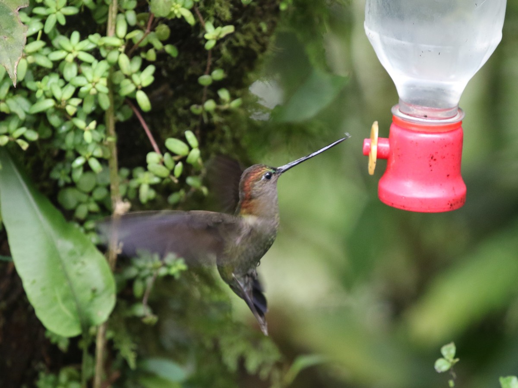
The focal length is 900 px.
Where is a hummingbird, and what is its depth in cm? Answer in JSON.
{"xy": [216, 233], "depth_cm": 39.6}
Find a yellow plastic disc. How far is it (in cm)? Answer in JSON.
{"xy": [373, 148], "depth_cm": 40.9}
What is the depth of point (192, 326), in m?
0.525
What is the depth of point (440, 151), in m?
0.401
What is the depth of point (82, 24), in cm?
42.4
